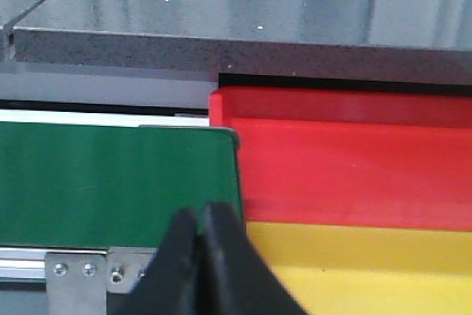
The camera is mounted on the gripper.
**Question:** Determine how far the end effector tips are from the yellow tray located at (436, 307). Reply in plain English.
**Answer:** The gap is 0.311 m.

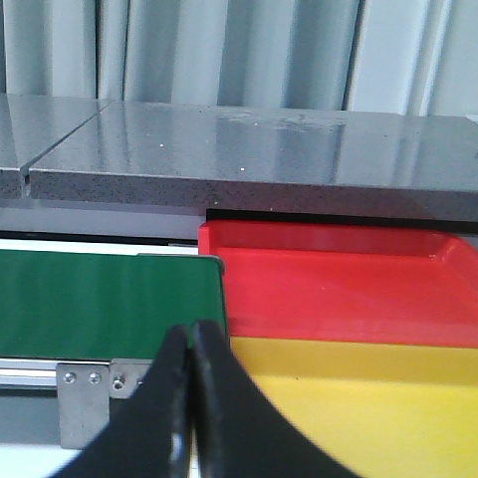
**Question:** Determine how far the end effector tips are from the yellow tray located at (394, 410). Reply in plain English.
**Answer:** The gap is 0.311 m.

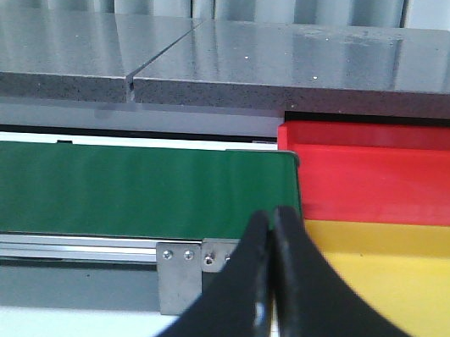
**Question:** Determine how far the end effector tips are from the yellow tray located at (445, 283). Reply in plain English.
**Answer:** The gap is 0.311 m.

